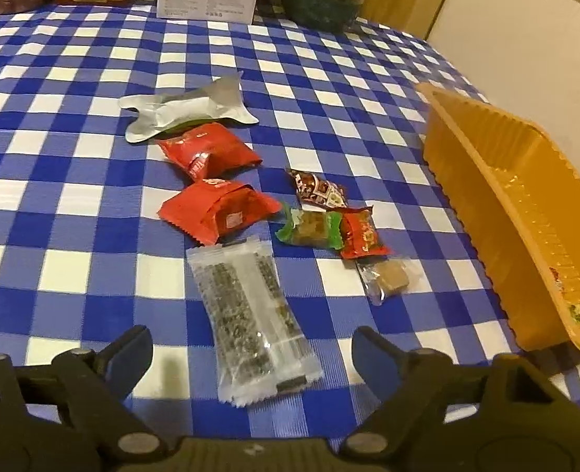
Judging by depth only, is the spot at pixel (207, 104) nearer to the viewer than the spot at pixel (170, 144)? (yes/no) No.
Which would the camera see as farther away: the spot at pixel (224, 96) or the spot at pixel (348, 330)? spot at pixel (224, 96)
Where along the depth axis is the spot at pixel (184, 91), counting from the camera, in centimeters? 33.2
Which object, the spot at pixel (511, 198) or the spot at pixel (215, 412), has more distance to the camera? spot at pixel (511, 198)
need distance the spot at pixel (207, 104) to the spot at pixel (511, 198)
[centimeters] 32.8
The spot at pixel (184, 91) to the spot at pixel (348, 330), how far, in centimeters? 25.6
